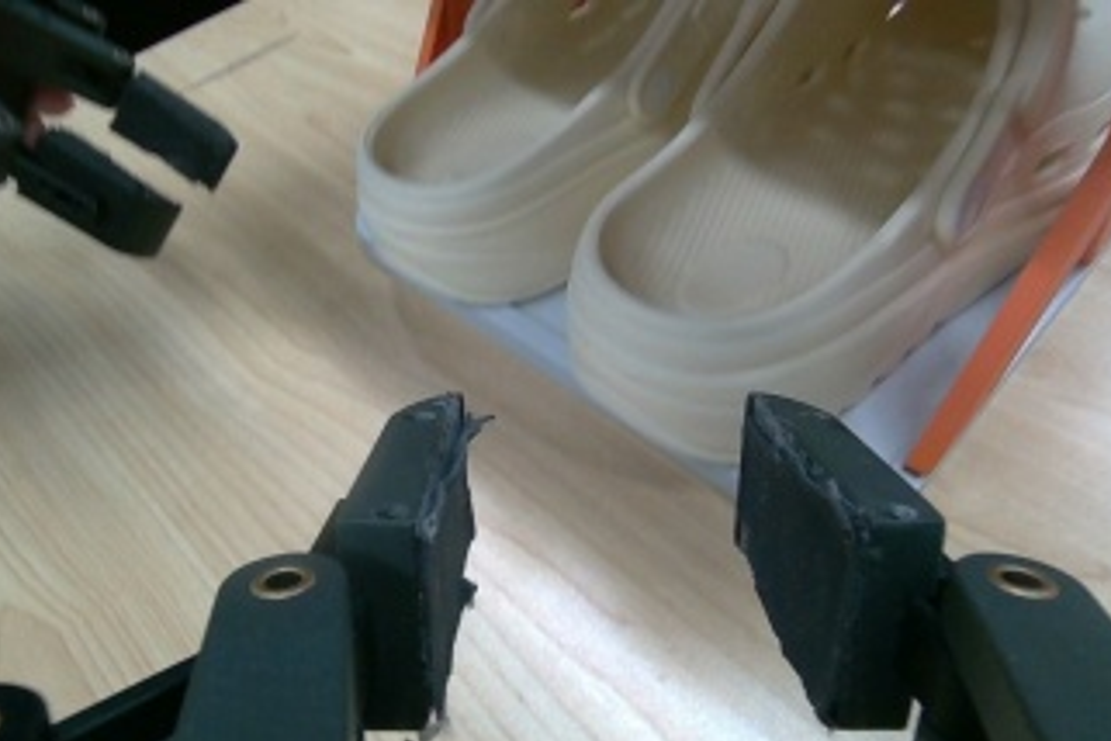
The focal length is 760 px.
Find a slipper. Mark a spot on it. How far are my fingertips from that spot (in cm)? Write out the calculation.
Where the fingertips would meet: pixel (604, 458), depth ≈ 11.2 cm
Slipper: pixel (860, 181), depth ≈ 24.2 cm
Forward = object depth - fingertip depth = 24.2 - 11.2 = 13.0 cm
Right of the fingertips ≈ 9.3 cm
Down from the fingertips ≈ -8.2 cm
Total distance = √(forward² + right² + down²) = √(13.0² + 9.3² + (-8.2)²) = 18.0 cm
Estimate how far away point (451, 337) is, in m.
0.283
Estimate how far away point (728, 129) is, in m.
0.237
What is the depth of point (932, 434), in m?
0.204
